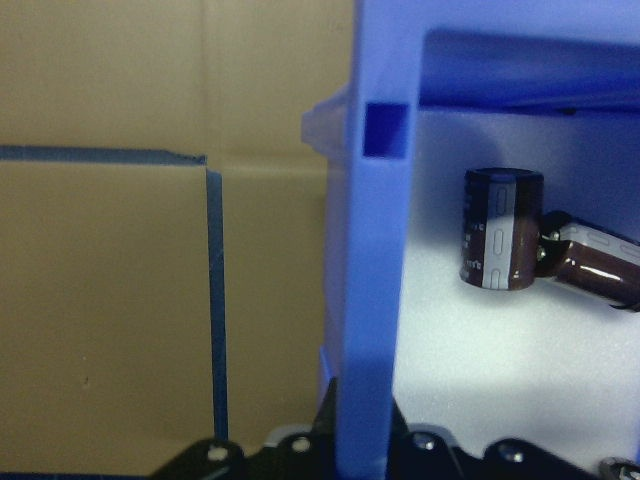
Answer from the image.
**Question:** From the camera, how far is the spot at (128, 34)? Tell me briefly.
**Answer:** 28.3cm.

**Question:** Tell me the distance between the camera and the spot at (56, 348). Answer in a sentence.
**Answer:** I'd estimate 32.3cm.

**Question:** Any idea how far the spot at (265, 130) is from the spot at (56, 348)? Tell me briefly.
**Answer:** Estimated: 21.1cm.

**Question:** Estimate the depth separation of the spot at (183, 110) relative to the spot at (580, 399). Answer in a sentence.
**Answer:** The spot at (183, 110) is 7.1cm farther back.

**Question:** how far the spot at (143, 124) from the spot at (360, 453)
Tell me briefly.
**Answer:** Straight line: 25.8cm.

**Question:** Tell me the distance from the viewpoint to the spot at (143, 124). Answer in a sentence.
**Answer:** The camera is 29.4cm from the spot at (143, 124).

